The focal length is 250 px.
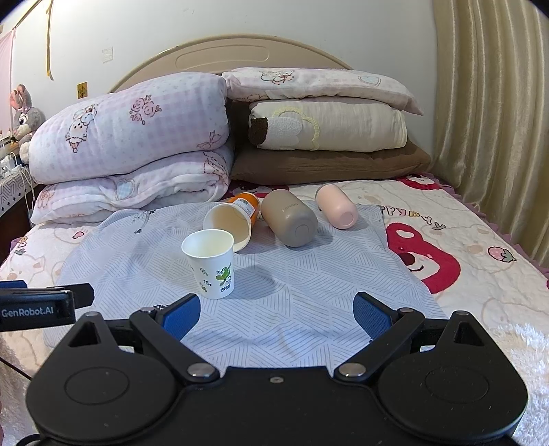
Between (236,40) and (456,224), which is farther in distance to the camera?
(236,40)

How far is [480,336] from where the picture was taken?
0.203 ft

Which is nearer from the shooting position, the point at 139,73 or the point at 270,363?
the point at 270,363

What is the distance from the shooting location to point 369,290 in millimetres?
350

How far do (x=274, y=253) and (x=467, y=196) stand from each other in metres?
1.062

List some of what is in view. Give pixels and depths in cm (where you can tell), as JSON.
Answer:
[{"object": "pink cup", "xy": [337, 206], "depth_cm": 47.3}, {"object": "curtain", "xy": [491, 103]}, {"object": "taupe cup", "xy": [290, 218], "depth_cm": 41.4}]

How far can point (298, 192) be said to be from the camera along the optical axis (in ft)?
2.304

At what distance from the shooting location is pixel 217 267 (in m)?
0.313

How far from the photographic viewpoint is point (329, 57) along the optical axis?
0.885 meters

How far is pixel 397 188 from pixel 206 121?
0.569 metres

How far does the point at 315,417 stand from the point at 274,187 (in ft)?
2.408

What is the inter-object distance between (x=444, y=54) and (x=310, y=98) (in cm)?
93.2

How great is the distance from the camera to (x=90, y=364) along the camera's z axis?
4.9 cm

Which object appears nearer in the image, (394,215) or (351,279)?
(351,279)

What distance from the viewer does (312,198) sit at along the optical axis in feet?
2.190

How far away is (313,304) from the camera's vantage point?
331 millimetres

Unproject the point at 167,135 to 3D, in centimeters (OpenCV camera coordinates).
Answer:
(-25.3, -24.6, 53.1)

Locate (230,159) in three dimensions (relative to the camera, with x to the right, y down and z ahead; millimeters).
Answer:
(-136, -243, 747)
